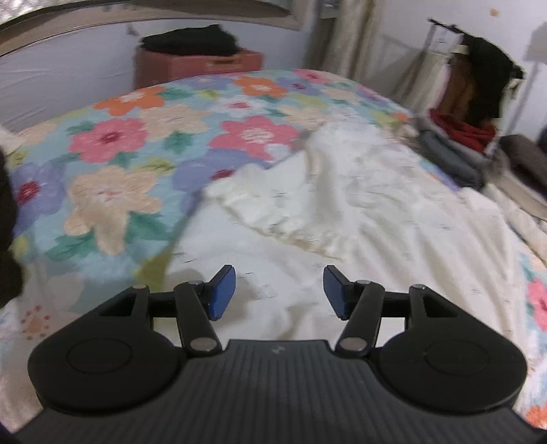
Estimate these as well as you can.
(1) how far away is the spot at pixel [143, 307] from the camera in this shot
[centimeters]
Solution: Somewhere near 7.7 centimeters.
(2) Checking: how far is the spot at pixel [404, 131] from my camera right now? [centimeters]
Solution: It's 65.0 centimeters away.
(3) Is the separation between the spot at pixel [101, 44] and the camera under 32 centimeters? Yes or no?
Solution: No.
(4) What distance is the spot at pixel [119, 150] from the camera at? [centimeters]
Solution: Approximately 37.5 centimeters.
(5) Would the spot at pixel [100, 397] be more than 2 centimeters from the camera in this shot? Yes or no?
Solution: Yes.
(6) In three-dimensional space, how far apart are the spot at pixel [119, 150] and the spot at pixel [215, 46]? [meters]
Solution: Estimated: 0.558 meters.
